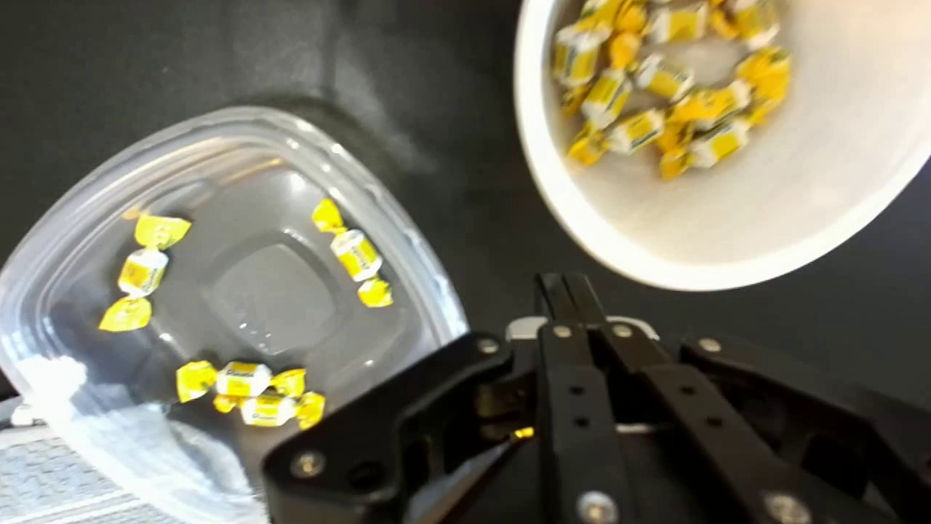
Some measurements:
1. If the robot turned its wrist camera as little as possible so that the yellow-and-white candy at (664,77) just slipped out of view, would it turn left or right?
Left
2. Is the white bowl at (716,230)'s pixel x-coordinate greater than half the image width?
Yes
